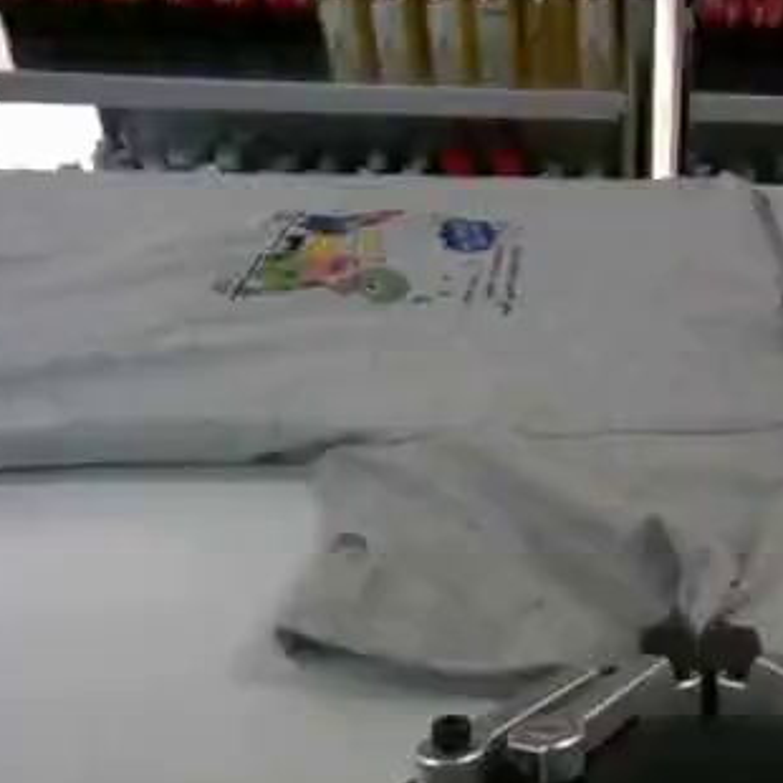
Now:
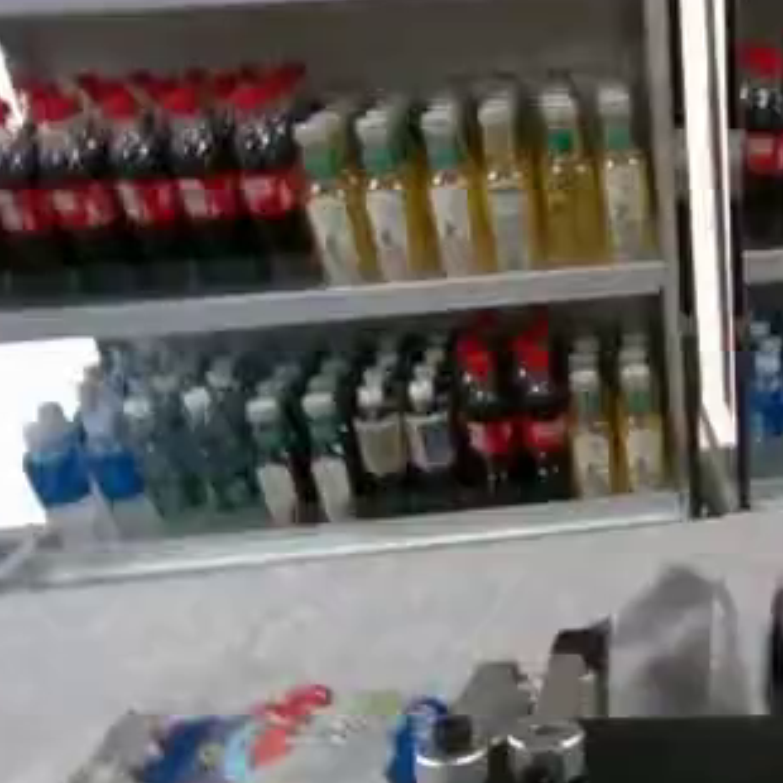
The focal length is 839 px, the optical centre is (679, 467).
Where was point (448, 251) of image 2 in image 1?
[440, 61]
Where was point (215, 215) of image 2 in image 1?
[238, 3]
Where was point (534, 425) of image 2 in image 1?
hidden
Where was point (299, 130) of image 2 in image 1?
out of view
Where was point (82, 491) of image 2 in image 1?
hidden
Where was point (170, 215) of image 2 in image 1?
out of view
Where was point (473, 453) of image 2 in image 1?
hidden
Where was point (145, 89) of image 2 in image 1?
out of view
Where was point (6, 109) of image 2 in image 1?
out of view
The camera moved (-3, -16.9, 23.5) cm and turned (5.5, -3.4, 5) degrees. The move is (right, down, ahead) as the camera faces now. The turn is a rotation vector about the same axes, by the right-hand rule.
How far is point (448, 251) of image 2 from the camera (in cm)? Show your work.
Match in image 1: (440, 61)
Lens distortion: small
Without the rotation = (440, 61) rotated by (-5.5, 3.4, -5) degrees = (472, 180)
Disparity in y = 180 - 251 = -71 px
Pixels from centre = 180 - 467 = -287 px
Depth = (focal length * move down - pixels from centre * move ahead) / disparity = (839 * (-16.9) - (-287) * 23.5) / (-71) = (-14179.1 - (-6744.5)) / (-71) = -7434.6 / (-71) = 104.7 cm
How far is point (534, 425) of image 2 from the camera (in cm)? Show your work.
Match in image 1: hidden, so can't triangulate
Depth by eye: about 114.0 cm
